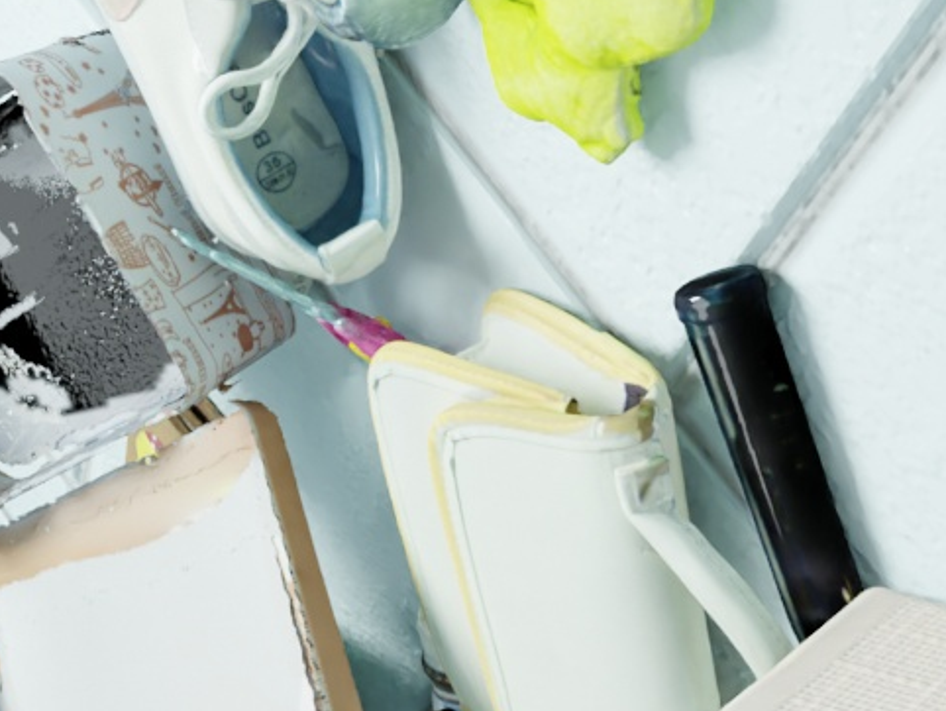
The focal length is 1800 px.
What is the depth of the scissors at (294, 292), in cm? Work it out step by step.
Edge pixels: (167, 233), (388, 345)
Actual size across the line of sight ~ 8.4 cm
Size in the image = sqrt((388 - 167)**2 + (345 - 233)**2) = 248 px
Distance from the camera = focal length * actual size / size in the image = 1800 * 8.4 / 248 = 61.0 cm
